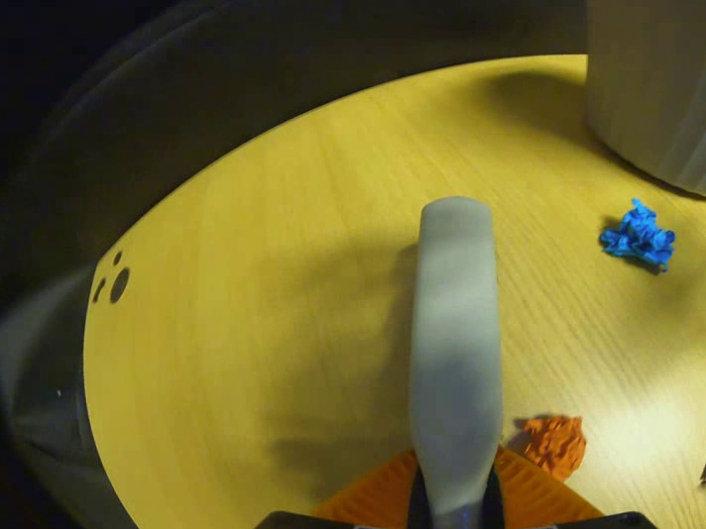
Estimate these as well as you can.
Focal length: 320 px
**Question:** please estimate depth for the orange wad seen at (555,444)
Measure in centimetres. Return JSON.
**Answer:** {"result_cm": 9.7}

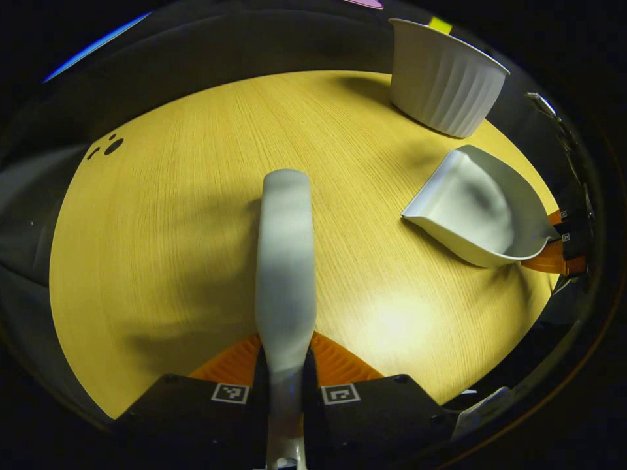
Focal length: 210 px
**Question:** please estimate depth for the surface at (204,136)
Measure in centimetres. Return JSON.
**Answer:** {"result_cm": 19.7}

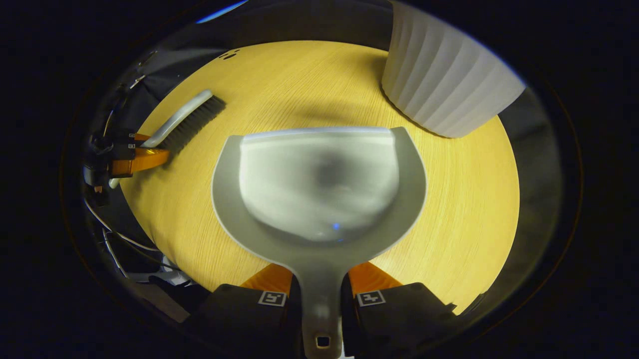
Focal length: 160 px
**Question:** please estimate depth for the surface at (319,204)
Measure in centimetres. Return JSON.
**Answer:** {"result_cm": 16.1}

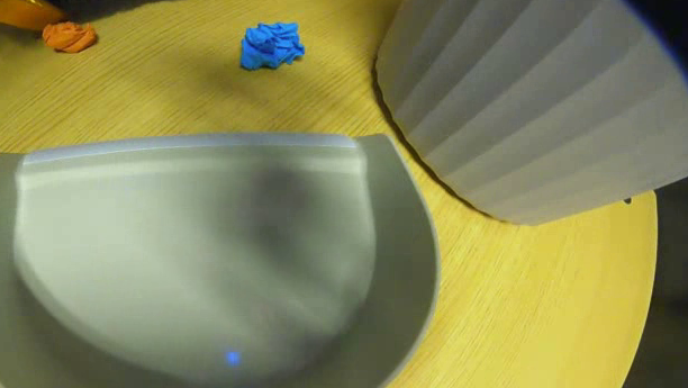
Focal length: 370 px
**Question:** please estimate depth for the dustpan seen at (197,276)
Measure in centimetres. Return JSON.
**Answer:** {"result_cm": 14.3}

